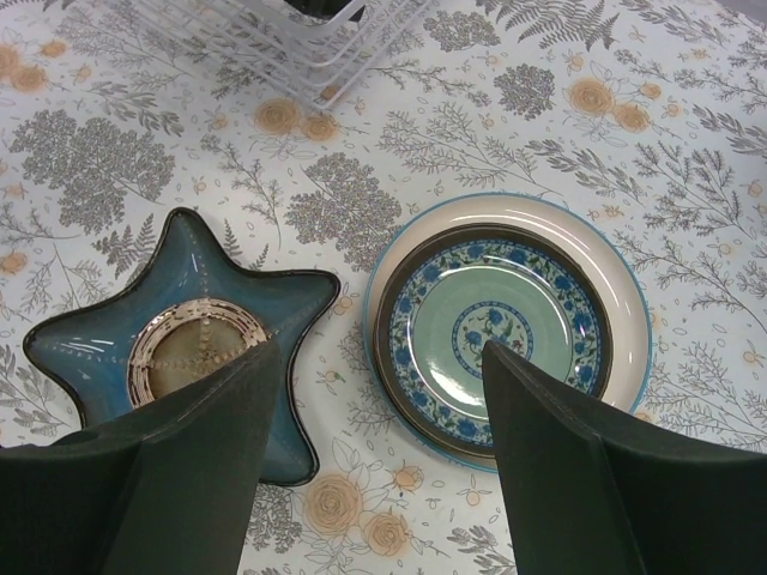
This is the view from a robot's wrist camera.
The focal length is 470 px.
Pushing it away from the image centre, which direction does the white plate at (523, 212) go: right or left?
Right
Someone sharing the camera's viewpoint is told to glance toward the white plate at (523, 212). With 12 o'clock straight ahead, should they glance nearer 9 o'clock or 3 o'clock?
3 o'clock
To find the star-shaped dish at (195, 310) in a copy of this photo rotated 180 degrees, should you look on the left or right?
Right
